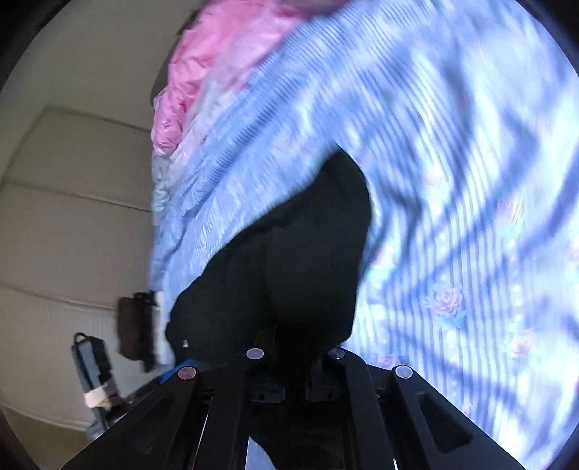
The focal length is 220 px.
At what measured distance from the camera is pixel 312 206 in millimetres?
176

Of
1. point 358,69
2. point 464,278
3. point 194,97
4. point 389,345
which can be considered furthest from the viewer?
point 194,97

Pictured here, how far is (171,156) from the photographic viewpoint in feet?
1.815

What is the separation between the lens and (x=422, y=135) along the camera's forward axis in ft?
0.397

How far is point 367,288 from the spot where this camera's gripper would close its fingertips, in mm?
52

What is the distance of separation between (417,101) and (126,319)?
2.641 ft

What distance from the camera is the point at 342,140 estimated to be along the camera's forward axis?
0.574 ft

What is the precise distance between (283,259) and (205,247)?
0.750ft

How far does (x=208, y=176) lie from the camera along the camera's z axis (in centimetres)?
37.4

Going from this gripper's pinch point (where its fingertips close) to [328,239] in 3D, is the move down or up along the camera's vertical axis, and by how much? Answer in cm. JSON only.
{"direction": "up", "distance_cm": 4.2}

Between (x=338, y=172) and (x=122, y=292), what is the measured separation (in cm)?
178.3

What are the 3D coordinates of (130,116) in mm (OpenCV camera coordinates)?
(-1640, -1327, 1505)

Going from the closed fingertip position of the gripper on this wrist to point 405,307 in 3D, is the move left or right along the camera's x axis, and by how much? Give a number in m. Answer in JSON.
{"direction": "right", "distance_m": 0.068}

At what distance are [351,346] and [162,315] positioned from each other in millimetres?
681

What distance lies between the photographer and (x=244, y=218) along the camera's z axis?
0.281 m

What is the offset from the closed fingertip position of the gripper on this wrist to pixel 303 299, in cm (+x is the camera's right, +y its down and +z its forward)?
(0.7, 0.2, 3.4)

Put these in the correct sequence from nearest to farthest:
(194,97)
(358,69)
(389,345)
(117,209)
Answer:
1. (389,345)
2. (358,69)
3. (194,97)
4. (117,209)

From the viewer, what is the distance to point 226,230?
12.31 inches

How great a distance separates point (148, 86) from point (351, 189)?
87.77 inches

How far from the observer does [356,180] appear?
0.516ft

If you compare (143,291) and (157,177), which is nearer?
(157,177)

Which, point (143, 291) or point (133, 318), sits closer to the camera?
point (133, 318)

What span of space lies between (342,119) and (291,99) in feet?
0.329

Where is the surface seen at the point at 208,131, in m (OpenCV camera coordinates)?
(-0.192, -0.265, 0.433)

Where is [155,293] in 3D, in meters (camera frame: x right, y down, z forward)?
(-0.461, 0.152, 0.636)

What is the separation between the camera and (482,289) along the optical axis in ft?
0.284

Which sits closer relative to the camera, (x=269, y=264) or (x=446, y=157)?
(x=446, y=157)
